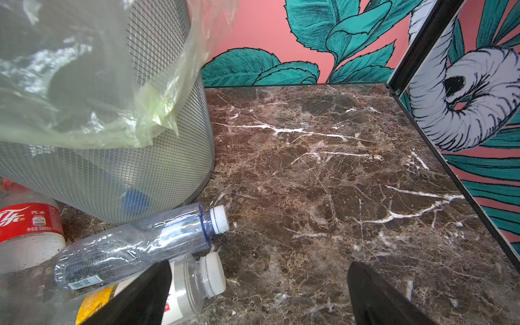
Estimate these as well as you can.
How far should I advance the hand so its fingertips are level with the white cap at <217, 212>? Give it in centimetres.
11.9 centimetres
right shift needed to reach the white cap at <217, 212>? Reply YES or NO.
NO
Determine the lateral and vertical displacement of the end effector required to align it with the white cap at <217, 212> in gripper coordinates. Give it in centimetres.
4.7 centimetres left / 6.2 centimetres down
